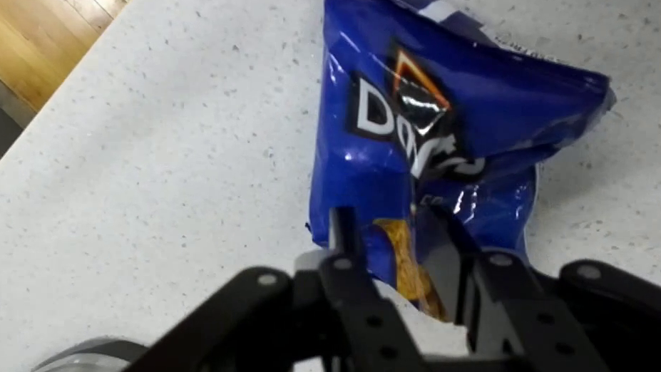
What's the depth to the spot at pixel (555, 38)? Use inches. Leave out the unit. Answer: 8.0
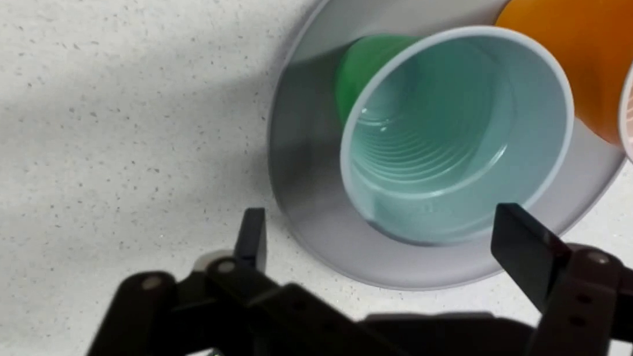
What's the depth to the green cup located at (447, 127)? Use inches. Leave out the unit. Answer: 9.3
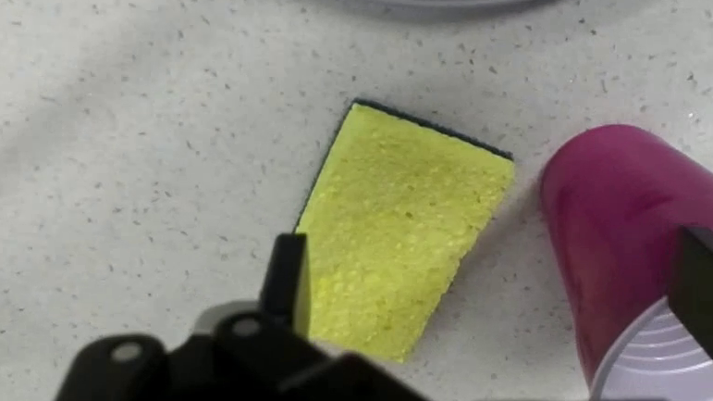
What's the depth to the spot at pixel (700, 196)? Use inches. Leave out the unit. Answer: 8.1
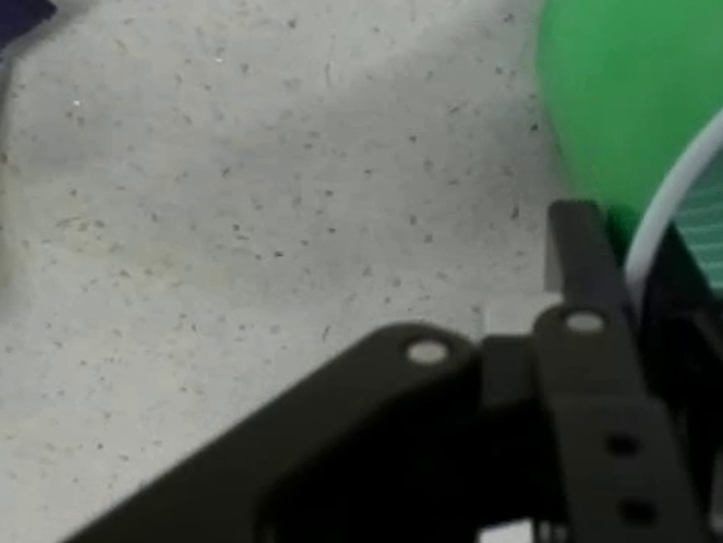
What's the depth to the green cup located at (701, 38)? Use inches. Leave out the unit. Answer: 6.3
